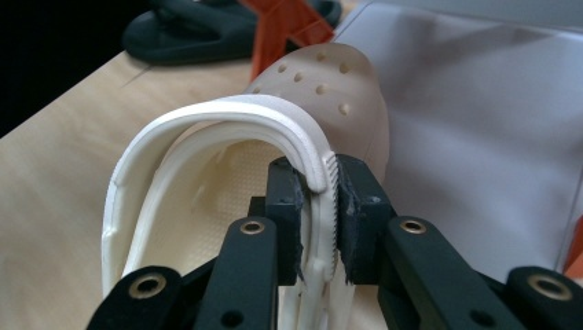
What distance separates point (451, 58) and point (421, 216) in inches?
6.35

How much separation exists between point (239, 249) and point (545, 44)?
0.322 metres

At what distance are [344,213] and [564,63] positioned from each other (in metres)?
0.276

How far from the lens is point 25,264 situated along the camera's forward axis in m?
0.245

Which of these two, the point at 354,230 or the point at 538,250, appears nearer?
the point at 354,230

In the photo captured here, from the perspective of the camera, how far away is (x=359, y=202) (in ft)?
0.236

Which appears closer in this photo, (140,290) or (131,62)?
(140,290)

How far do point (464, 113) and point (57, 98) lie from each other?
46.3cm

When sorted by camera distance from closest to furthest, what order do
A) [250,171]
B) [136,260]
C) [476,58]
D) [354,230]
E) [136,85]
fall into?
[354,230], [136,260], [250,171], [476,58], [136,85]

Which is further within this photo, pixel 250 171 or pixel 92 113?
pixel 92 113

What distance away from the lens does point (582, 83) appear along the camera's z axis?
22.7cm

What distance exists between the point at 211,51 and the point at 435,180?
269 millimetres

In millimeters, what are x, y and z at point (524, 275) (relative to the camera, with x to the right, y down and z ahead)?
(42, 20, 53)

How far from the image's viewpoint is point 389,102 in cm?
25.5

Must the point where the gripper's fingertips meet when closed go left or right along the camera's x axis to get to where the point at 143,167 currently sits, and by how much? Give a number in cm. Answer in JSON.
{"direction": "left", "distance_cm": 5.6}

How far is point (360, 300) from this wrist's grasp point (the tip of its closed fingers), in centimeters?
10.9

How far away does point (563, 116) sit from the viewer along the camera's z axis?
0.703ft

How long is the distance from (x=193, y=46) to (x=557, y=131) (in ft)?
1.136

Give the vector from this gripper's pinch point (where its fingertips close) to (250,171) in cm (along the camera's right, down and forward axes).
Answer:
(-2.7, -0.4, 2.1)

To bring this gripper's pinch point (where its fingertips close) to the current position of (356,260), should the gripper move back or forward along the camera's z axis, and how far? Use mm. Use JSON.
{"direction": "back", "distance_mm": 39}

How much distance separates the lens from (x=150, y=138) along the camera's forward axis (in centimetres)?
8.9

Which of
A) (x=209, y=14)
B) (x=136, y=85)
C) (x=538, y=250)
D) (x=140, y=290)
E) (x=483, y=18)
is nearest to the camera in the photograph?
(x=140, y=290)

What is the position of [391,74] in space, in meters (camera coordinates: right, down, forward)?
(0.092, -0.082, 0.273)

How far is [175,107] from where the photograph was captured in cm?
31.9

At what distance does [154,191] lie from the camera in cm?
9.9

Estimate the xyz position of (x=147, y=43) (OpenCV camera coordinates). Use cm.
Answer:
(-17.7, -15.0, 36.7)

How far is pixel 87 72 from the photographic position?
1.351ft
